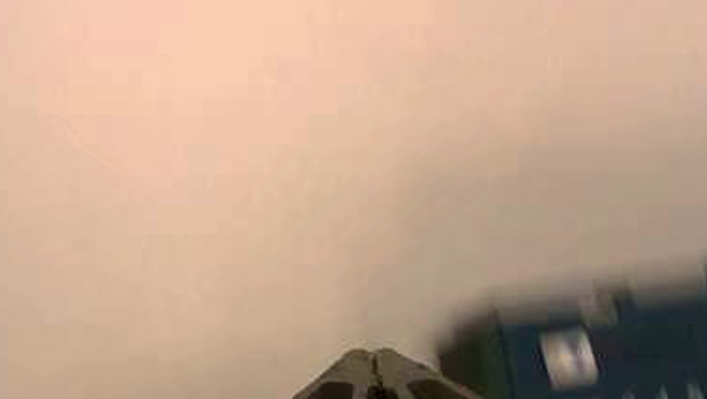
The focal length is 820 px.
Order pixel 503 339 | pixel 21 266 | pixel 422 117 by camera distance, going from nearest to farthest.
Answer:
pixel 503 339 < pixel 21 266 < pixel 422 117

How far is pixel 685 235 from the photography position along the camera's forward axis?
1.510 ft

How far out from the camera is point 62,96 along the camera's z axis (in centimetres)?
43.3

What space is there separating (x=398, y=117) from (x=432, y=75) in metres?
0.033

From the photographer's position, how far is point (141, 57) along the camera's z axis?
44.6 cm

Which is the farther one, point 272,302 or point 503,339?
point 272,302

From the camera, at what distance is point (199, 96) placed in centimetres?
44.4

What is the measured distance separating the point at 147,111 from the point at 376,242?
0.466ft

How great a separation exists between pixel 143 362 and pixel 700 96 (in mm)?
351

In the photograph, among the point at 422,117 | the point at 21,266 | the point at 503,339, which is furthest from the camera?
the point at 422,117

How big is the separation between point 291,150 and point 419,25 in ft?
0.354

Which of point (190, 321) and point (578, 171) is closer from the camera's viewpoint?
point (190, 321)

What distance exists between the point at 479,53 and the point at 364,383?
0.376 metres

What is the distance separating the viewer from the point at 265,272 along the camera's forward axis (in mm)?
420

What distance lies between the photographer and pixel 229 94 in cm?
44.7

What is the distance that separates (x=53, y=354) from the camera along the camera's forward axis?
0.394 m

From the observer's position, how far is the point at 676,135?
478 mm

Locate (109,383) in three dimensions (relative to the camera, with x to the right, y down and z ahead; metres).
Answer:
(-0.121, 0.091, 0.394)

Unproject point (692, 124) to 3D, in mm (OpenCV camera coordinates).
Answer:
(197, -43, 482)

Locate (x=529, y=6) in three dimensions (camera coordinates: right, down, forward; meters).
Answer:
(0.103, -0.113, 0.489)

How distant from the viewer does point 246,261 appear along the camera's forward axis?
1.379 feet

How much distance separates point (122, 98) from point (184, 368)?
15.0 cm

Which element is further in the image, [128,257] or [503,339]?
[128,257]
